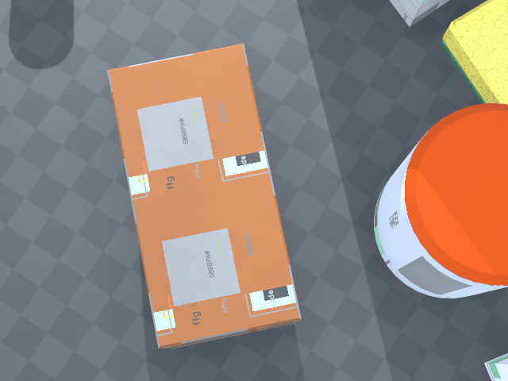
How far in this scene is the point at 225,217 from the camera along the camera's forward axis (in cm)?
40.5

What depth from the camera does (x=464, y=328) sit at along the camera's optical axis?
47.6 centimetres

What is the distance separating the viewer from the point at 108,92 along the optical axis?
1.629 feet

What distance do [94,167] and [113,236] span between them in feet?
0.121

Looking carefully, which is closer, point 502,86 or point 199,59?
point 199,59

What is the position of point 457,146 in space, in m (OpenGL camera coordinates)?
(0.081, 0.018, -0.379)

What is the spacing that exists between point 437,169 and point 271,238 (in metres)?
0.076

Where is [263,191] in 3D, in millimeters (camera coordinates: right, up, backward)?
(4, -1, -407)

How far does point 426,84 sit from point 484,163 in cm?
12.7

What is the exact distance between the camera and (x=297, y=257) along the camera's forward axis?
1.582ft

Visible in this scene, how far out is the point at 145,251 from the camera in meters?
0.403

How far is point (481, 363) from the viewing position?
18.63 inches

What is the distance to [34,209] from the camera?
487 millimetres

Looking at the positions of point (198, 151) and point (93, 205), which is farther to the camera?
point (93, 205)

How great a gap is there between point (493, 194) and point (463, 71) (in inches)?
5.23

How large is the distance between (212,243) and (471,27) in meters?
0.178

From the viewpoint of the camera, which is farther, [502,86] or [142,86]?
[502,86]

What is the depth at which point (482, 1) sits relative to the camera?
50.4 cm

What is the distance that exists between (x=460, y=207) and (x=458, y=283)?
38mm

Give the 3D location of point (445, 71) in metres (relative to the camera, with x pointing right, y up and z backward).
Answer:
(0.100, 0.062, -0.498)

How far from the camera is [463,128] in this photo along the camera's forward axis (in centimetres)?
38.0
